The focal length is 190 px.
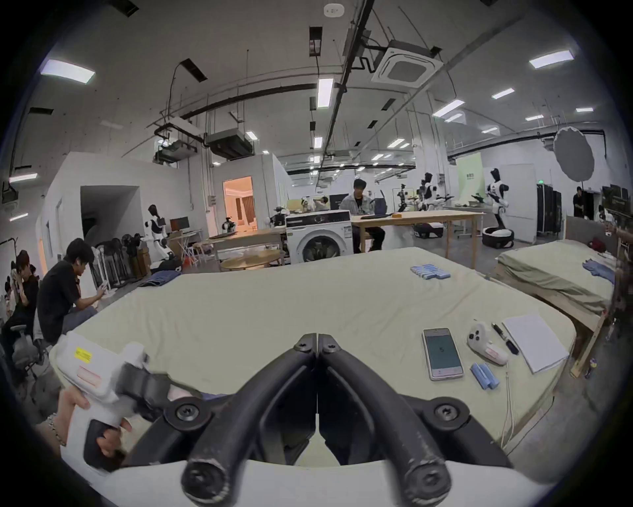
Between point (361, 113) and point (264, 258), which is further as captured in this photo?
point (361, 113)

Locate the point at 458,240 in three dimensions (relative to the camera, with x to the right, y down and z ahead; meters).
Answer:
(3.179, -0.299, 3.408)

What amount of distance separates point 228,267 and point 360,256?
1370 millimetres

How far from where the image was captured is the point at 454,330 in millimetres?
387

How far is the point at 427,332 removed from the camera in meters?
0.402

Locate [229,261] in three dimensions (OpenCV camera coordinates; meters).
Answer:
(-1.028, 0.088, 2.068)

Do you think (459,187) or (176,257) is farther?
(459,187)

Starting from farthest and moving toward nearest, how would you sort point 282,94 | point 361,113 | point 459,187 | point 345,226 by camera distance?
point 361,113 → point 282,94 → point 459,187 → point 345,226

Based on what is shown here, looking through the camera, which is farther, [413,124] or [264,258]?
[413,124]

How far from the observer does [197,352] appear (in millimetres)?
415

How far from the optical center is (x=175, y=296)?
77.6cm

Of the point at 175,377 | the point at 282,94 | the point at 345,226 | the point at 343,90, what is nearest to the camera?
the point at 175,377

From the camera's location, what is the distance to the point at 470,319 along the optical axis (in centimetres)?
40.5

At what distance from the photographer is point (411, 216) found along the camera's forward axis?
1.708m

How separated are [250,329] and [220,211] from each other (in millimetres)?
6718

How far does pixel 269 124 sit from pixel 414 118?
6.139m

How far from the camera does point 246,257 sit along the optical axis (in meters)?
2.107

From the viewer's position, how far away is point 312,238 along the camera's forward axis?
66.34 inches

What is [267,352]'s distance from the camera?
43.2 centimetres

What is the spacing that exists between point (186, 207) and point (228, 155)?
2.269 meters

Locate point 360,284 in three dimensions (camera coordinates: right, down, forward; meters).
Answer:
(0.184, 0.128, 0.764)

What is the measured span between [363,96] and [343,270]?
7.813 m

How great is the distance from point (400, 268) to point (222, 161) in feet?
24.463
